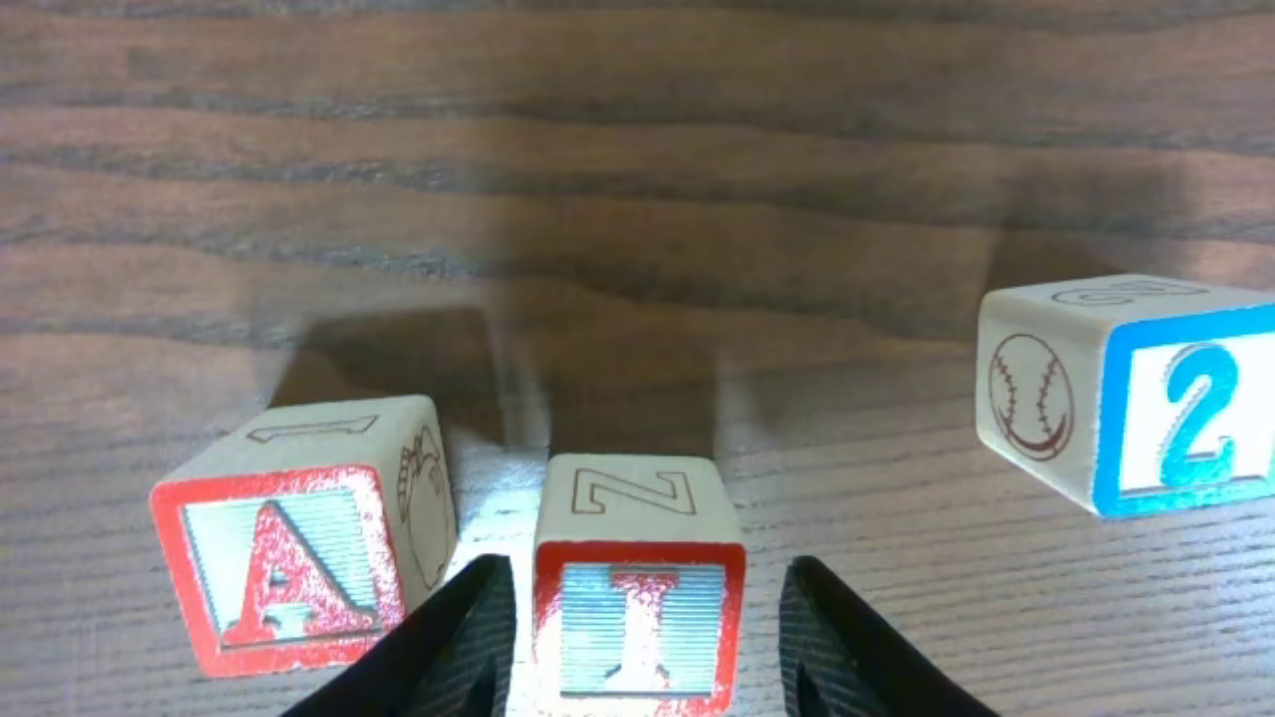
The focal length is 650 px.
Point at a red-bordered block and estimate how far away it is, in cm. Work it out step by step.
Location: (271, 536)
Endpoints: (174, 582), (394, 558)
Apparent size = sqrt((394 - 174)**2 + (582 - 558)**2) = 221 px
True size ~ 2.9 cm
Distance = focal length * true size / apparent size = 650 * 2.9 / 221 = 8.5 cm
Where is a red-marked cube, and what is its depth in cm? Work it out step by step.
Location: (640, 544)
Endpoints: (536, 584), (742, 584)
Apparent size = 742 - 536 = 206 px
True size ~ 2.9 cm
Distance = focal length * true size / apparent size = 650 * 2.9 / 206 = 9.2 cm
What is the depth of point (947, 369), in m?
0.12
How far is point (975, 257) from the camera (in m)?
0.11
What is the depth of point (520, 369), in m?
0.11
